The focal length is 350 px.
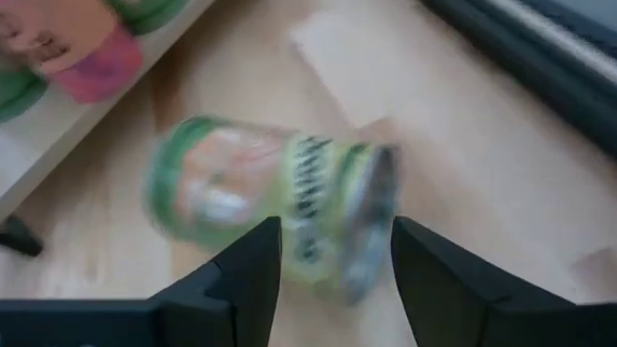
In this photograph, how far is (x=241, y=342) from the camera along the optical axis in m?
0.06

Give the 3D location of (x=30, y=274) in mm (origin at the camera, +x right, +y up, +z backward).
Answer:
(-191, -69, -235)

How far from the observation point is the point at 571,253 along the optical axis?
0.15m

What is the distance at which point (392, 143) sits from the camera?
20.6cm

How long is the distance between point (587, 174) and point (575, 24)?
95mm

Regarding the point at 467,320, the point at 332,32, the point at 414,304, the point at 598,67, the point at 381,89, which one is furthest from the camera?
the point at 332,32

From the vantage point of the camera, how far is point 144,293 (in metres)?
0.20

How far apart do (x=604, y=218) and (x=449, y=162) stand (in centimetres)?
6.9

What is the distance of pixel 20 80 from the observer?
0.25m

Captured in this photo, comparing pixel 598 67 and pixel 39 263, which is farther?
pixel 39 263

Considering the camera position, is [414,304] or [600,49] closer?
[414,304]

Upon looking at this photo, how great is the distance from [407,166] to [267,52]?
0.549ft

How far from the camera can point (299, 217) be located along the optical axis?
12.7cm

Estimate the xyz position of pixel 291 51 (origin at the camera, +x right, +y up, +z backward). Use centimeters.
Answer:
(-1.4, 10.0, -28.6)

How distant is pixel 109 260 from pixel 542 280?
239 millimetres

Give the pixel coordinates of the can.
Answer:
(268, 198)

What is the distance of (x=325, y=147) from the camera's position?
138 mm

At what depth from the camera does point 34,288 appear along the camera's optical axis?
227mm
